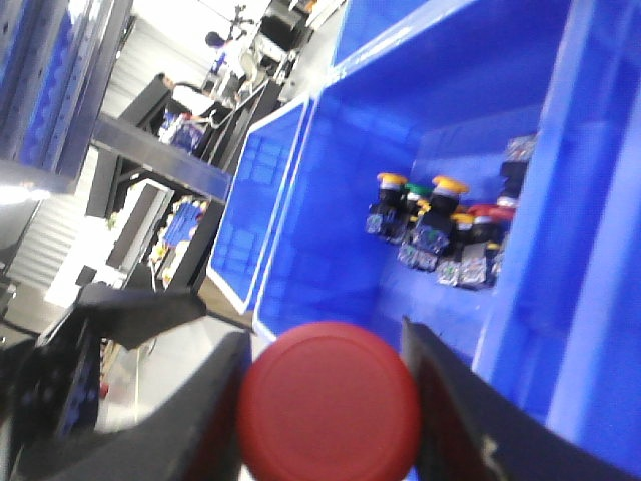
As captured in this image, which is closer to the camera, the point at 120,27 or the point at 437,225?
the point at 437,225

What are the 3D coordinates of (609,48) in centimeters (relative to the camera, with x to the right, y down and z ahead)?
(14.7, -9.1, 25.1)

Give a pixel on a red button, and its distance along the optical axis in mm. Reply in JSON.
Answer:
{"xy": [330, 406], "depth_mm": 97}

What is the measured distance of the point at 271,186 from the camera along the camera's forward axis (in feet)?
3.600

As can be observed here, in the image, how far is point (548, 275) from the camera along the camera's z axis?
243mm

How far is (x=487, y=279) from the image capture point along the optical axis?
464mm

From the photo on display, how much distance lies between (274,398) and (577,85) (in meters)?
0.225

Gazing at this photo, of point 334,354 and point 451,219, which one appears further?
point 451,219

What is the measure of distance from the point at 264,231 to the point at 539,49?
78.0cm

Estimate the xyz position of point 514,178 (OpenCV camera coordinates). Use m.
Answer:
(0.181, -0.046, 0.456)

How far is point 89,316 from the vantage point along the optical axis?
1.006 feet

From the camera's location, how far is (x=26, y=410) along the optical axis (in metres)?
0.263

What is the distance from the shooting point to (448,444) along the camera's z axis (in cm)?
8.2

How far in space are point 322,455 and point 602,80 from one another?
243 millimetres

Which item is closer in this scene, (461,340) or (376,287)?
(461,340)

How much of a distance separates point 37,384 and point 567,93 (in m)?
0.316

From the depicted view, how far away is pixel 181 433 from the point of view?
73 mm

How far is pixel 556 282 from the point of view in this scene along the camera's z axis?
24.3 centimetres

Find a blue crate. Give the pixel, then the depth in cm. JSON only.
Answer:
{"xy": [331, 200], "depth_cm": 64.7}
